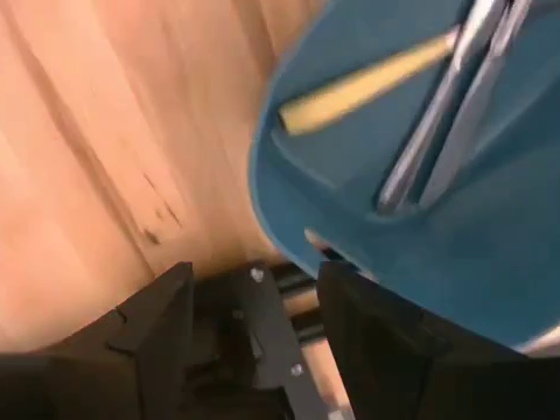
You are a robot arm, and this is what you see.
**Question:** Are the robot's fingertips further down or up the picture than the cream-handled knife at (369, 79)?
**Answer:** down

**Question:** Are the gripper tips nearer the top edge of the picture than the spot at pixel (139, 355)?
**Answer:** yes

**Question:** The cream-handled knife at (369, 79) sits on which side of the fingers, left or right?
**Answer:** right

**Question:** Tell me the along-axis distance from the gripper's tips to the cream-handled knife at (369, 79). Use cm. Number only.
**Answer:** 16.3

